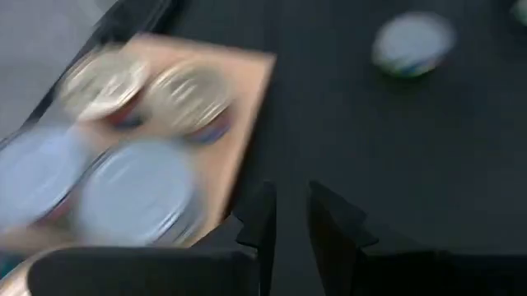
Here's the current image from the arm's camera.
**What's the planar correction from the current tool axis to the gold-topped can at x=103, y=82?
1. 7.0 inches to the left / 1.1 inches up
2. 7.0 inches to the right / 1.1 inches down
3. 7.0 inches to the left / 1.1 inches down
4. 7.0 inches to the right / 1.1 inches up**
1

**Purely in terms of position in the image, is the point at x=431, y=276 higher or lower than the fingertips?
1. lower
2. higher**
1

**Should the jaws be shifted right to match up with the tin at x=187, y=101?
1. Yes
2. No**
2

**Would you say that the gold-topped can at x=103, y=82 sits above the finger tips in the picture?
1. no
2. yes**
2

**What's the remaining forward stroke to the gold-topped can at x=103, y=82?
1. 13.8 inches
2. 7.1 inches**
2

